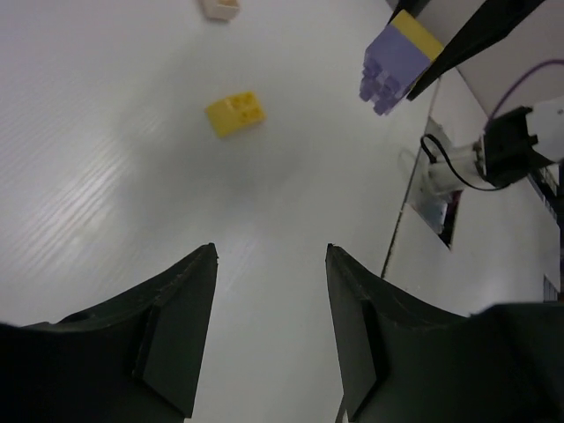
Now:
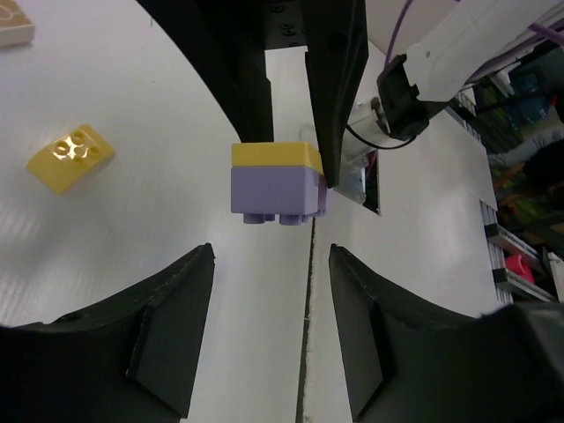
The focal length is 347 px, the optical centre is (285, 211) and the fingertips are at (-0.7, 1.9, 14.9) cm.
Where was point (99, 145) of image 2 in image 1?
[259, 109]
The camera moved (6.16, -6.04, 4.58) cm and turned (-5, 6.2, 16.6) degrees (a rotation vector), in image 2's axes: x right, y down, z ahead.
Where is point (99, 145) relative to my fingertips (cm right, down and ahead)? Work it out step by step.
Match in image 1: (259, 109)
Lens distortion: small
Corrected for the turn = (259, 109) rotated by (5, -6.2, -16.6) degrees = (186, 91)
Parallax in x = 186 - 99 = 87 px
Pixels from centre = 186 - 285 = -99 px
Depth = (focal length * move right - pixels from centre * move ahead) / parallax = (347 * 6.16 - (-99) * 4.58) / 87 = (2137.52 - (-453.42)) / 87 = 2590.94 / 87 = 29.8 cm
Right of the camera ~ -16.2 cm
Down from the camera ~ -5.7 cm
Offset = (right, down, depth) - fingertips = (-16.2, -5.7, 29.8) - (-0.7, 1.9, 14.9) = (-15.5, -7.6, 14.9) cm
Would closing now pinch that exact spot? no
